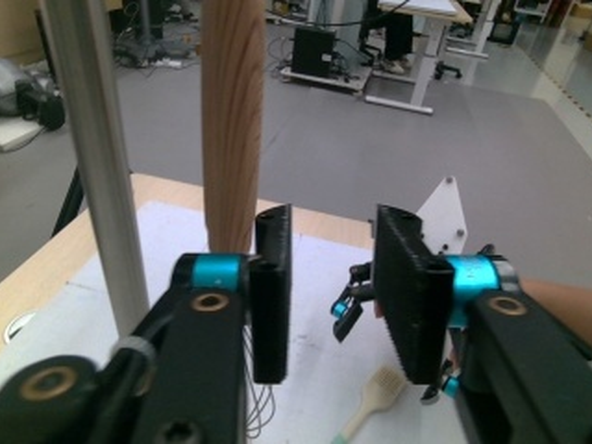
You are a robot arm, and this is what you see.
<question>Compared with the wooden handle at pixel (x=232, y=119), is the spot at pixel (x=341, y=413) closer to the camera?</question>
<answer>No.</answer>
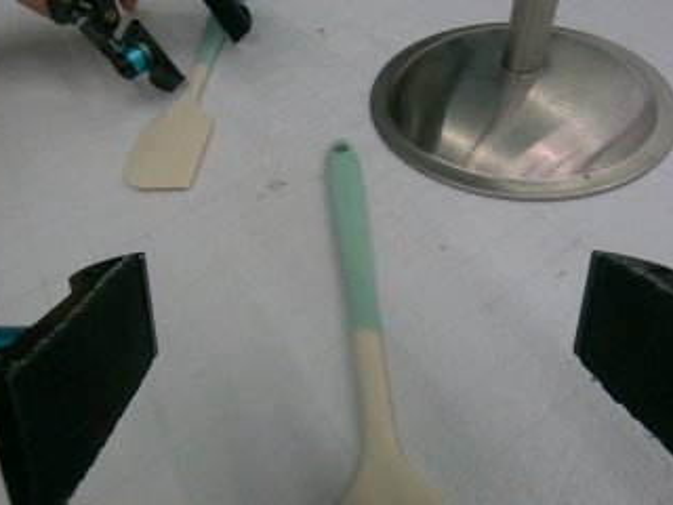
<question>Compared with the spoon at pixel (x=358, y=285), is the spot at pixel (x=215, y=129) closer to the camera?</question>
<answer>No.</answer>
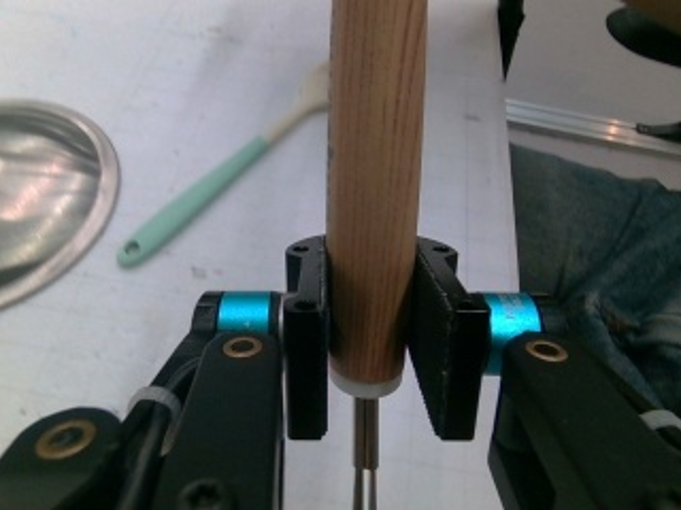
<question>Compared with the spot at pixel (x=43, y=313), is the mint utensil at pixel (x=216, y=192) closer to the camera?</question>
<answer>No.</answer>
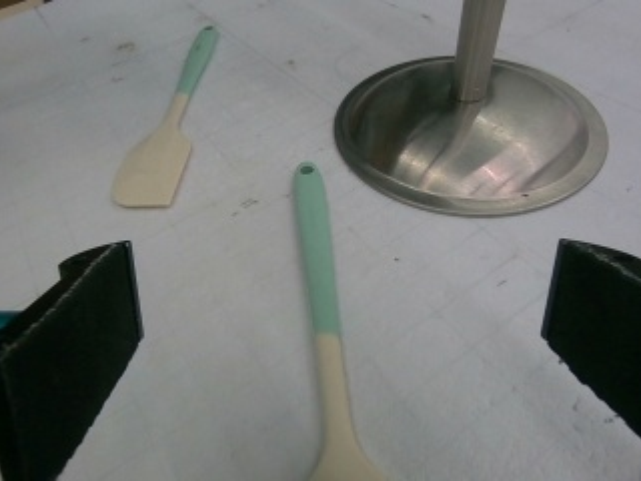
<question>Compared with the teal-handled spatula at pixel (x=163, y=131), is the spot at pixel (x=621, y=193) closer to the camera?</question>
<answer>Yes.</answer>
